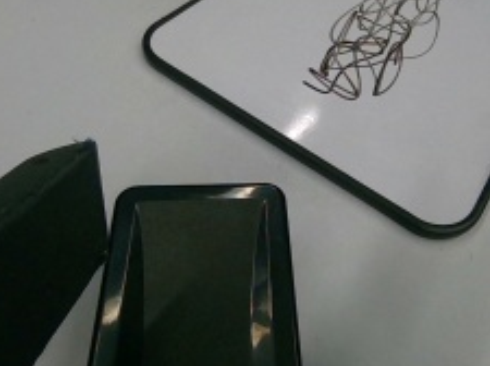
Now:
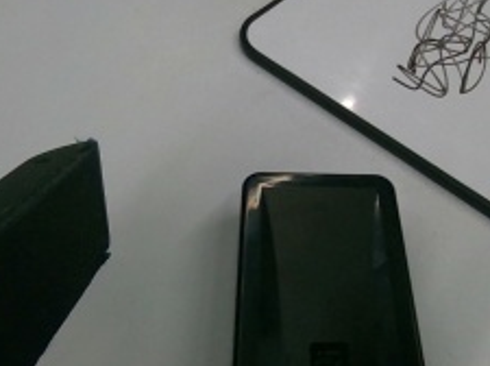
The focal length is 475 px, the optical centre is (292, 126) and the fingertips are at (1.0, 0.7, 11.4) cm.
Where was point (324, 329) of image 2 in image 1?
[192, 359]
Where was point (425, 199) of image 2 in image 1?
[333, 207]
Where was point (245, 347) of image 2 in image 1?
out of view
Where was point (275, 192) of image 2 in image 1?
[149, 207]
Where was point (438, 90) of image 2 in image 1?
[350, 93]
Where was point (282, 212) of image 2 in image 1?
[155, 229]
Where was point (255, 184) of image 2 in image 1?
[129, 199]
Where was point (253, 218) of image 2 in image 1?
[122, 238]
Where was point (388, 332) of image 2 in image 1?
[264, 359]
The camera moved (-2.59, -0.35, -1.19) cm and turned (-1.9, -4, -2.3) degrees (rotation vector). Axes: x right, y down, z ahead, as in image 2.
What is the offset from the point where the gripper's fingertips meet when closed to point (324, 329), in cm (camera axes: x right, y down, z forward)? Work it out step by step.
Same point in image 1: (192, 359)
Lens distortion: small
With the camera's turn undone = (192, 359) rotated by (1.9, 4, 2.3) degrees = (219, 334)
Shift in x = 219 - 324 = -105 px
Pixels from centre = 219 - 292 = -73 px
Depth = (focal length * move right - pixels from centre * move ahead) / shift = (475 * (-2.59) - (-73) * (-1.19)) / (-105) = (-1230.25 - 86.87) / (-105) = -1317.12 / (-105) = 12.5 cm
Right of the camera = (x - centre x) * depth / focal length = (324 - 292) * 12.5 / 475 = 0.8 cm
Down from the camera = (y - centre y) * depth / focal length = (329 - 126) * 12.5 / 475 = 5.3 cm
From the fingertips = (right, down, depth) - fingertips = (0.8, 5.3, 12.5) - (1.0, 0.7, 11.4) = (-0.2, 4.6, 1.1) cm
Would the fingertips close on that exact spot? no
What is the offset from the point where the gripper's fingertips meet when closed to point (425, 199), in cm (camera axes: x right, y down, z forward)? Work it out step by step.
Same point in image 1: (333, 207)
Lens distortion: small
With the camera's turn undone = (333, 207) rotated by (1.9, 4, 2.3) degrees = (363, 194)
Shift in x = 363 - 425 = -62 px
Pixels from centre = 363 - 292 = 71 px
Depth = (focal length * move right - pixels from centre * move ahead) / shift = (475 * (-2.59) - 71 * (-1.19)) / (-62) = (-1230.25 - (-84.49)) / (-62) = -1145.76 / (-62) = 18.5 cm
Right of the camera = (x - centre x) * depth / focal length = (425 - 292) * 18.5 / 475 = 5.2 cm
Down from the camera = (y - centre y) * depth / focal length = (199 - 126) * 18.5 / 475 = 2.8 cm
From the fingertips = (right, down, depth) - fingertips = (5.2, 2.8, 18.5) - (1.0, 0.7, 11.4) = (4.2, 2.1, 7.1) cm
Would the fingertips close on that exact spot? no
